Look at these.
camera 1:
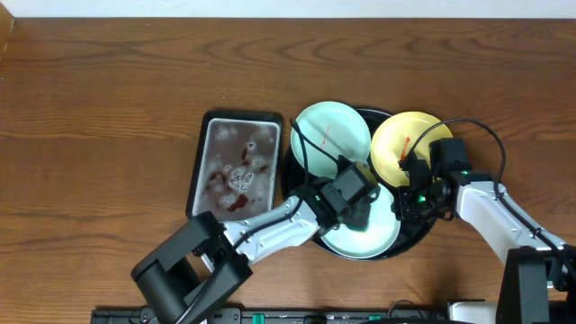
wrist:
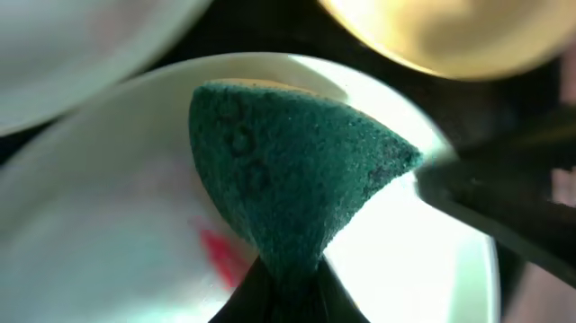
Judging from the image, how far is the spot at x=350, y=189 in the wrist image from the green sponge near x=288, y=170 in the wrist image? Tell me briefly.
Just about 17 mm.

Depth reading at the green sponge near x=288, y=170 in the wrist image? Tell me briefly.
Roughly 73 mm.

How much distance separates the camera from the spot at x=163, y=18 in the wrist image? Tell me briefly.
Approximately 88 mm.

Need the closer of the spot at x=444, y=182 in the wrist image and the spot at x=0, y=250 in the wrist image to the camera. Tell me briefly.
The spot at x=0, y=250 in the wrist image is closer to the camera.

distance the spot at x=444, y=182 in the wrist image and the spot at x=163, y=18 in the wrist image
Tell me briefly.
Around 124 mm, point to point.

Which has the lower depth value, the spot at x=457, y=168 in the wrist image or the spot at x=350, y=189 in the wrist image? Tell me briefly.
The spot at x=350, y=189 in the wrist image, I think.

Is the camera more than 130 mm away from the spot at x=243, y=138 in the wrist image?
no

